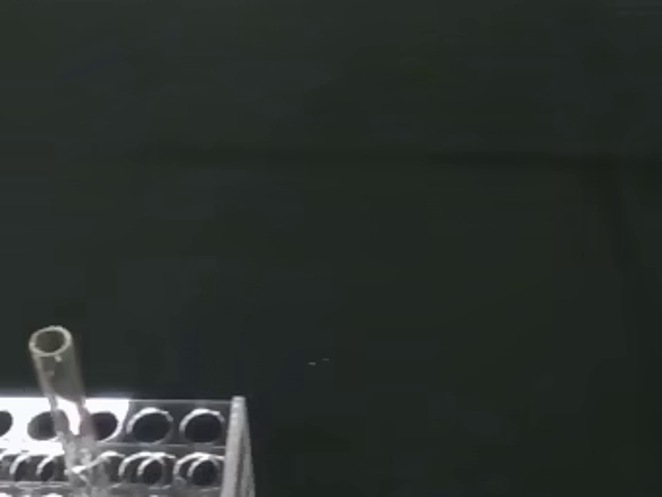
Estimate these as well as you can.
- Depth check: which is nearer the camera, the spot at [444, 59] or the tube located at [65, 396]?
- The tube located at [65, 396].
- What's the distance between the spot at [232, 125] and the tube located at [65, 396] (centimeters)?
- 36.5 cm.
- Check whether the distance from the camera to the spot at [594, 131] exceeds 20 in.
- Yes.
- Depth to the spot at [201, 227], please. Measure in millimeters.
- 735 mm.
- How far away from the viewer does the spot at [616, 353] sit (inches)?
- 25.9 in.
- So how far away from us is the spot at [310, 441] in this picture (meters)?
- 0.614 m.
